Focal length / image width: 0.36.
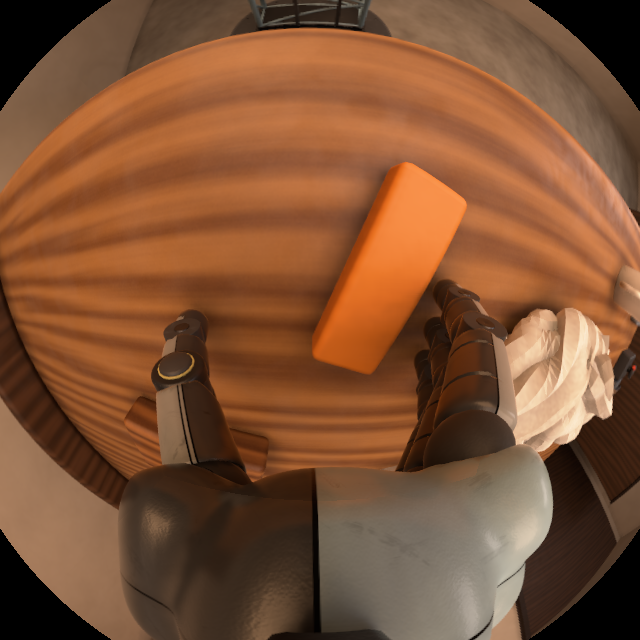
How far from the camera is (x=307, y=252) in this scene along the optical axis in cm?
14.9

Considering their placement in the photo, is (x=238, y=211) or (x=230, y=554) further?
(x=238, y=211)

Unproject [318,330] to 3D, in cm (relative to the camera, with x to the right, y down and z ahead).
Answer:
(-0.1, 0.7, 16.0)

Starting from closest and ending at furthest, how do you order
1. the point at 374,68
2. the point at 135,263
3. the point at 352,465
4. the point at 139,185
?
the point at 374,68 → the point at 139,185 → the point at 135,263 → the point at 352,465

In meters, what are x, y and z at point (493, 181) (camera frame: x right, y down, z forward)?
(0.134, -0.107, 0.119)

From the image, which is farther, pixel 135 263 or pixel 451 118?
pixel 135 263

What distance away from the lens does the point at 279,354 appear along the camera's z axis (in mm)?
189

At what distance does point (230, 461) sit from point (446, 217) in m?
0.154

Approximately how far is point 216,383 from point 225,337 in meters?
0.060

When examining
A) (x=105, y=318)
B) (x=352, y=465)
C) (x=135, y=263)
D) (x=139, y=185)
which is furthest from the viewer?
(x=352, y=465)

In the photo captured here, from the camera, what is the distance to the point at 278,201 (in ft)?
0.434

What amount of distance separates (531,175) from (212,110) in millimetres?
256

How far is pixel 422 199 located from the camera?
105 mm

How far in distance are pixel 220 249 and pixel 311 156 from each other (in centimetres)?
8.7

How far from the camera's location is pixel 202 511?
0.088 feet

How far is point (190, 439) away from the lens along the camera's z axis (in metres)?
0.060

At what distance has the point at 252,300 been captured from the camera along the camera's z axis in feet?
0.541

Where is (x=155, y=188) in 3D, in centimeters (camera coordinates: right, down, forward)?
(-12.1, -9.6, 11.9)

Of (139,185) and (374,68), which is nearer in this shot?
(374,68)

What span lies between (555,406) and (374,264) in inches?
9.29

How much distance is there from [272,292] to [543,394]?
241mm

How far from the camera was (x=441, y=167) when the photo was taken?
119 millimetres

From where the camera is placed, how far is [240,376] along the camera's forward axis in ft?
0.659
